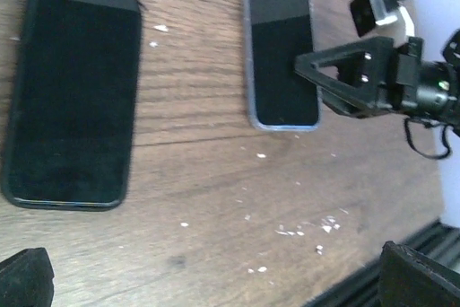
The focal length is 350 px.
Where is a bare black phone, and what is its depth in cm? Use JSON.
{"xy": [66, 159], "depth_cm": 21.1}
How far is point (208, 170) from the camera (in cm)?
29.5
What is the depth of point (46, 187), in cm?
20.2
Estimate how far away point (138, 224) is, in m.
0.249
